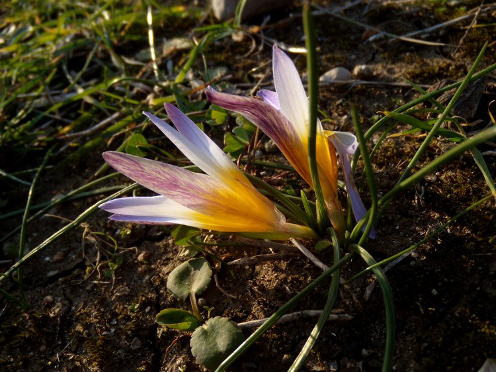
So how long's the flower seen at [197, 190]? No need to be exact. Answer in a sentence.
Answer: I make the flower seen at [197, 190] about 4cm.
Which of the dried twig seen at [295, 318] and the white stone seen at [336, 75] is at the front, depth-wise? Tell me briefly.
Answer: Looks like the dried twig.
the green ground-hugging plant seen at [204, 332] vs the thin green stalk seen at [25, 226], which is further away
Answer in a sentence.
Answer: The farther one is the thin green stalk.
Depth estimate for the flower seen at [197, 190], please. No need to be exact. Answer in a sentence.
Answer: It's about 11cm away.
